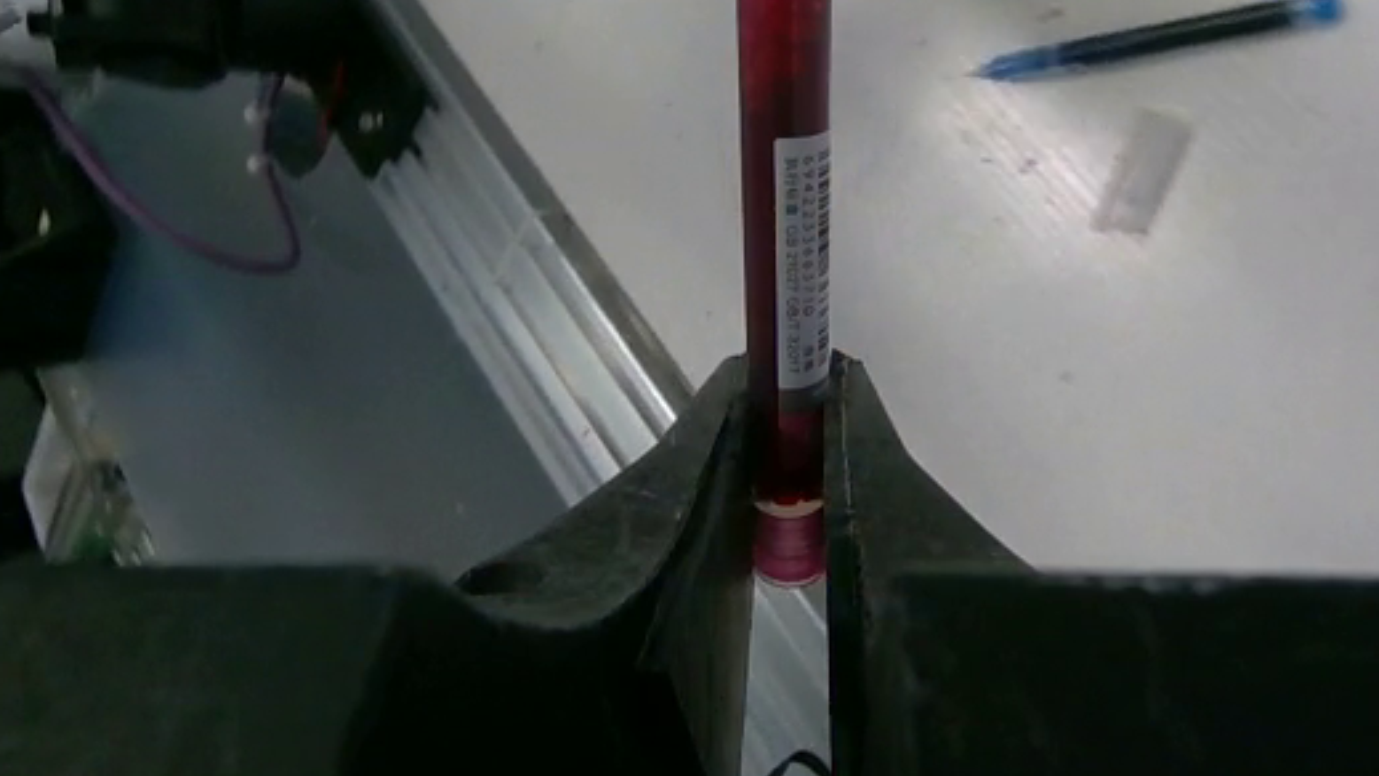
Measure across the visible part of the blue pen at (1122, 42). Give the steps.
True size ≈ 12.0 cm
Edge pixels: (975, 69), (1342, 4)
Size in pixels = sqrt((1342 - 975)^2 + (69 - 4)^2) = 373 px
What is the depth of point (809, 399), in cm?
12.3
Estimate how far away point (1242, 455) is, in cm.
33.0
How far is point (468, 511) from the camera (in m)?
0.563
